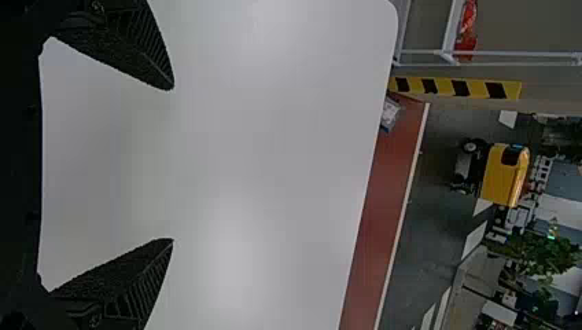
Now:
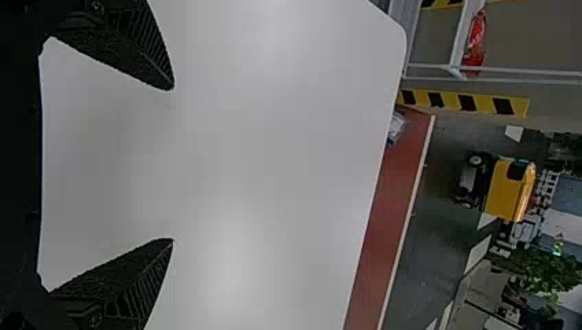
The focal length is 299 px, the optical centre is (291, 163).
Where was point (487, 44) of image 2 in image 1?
[480, 28]
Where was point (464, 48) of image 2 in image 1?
[456, 33]
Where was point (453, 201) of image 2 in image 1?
[449, 188]
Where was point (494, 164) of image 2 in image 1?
[489, 150]
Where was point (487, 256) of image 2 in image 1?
[484, 242]
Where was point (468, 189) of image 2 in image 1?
[464, 175]
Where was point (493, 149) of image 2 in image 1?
[487, 135]
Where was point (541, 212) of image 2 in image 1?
[535, 197]
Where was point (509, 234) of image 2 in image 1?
[505, 219]
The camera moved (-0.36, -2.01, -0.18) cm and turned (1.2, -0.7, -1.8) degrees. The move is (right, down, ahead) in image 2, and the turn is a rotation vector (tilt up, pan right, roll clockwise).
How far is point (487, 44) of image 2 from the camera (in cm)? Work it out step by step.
Match in image 1: (480, 28)
Lens distortion: small
Without the rotation = (480, 28) rotated by (-1.2, 0.7, 1.8) degrees = (487, 40)
Disparity in y = 40 − 44 = -4 px, too small to triangulate
Depth by eye ≈ 174.7 cm
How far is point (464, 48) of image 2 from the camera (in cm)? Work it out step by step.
Match in image 1: (456, 33)
Lens distortion: small
Without the rotation = (456, 33) rotated by (-1.2, 0.7, 1.8) degrees = (463, 45)
Disparity in y = 45 − 48 = -3 px, too small to triangulate
Depth by eye ≈ 160.9 cm
